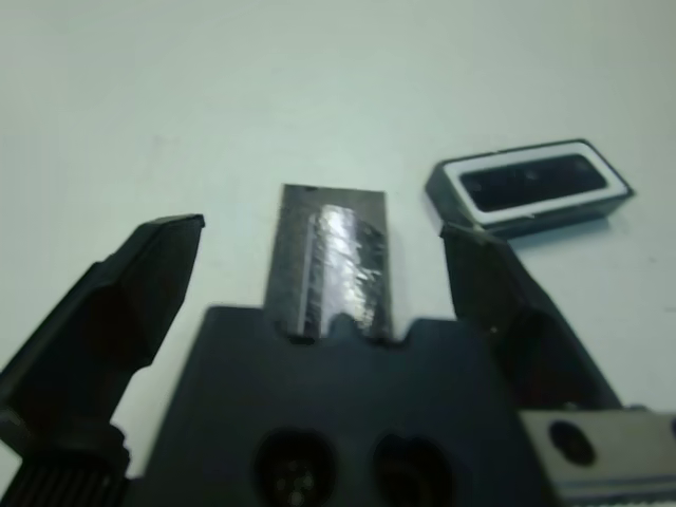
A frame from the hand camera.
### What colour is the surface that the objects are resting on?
It's a pale, whitish colour.

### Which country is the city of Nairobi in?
Kenya.

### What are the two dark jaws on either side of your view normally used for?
Gripping and holding objects.

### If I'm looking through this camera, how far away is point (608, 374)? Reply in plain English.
The range from the camera to point (608, 374) is 14.3 cm.

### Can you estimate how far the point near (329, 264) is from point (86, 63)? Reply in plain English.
Going straight from point (86, 63) to the point near (329, 264) covers 26.1 cm.

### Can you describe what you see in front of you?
I see my dark gripper with a jaw on either side, above a pale, smooth surface. Between the jaws is a dark grey rectangular object with a shiny strip on it. Off to the right is a dark, elongated object whose top has a white border around a black centre.

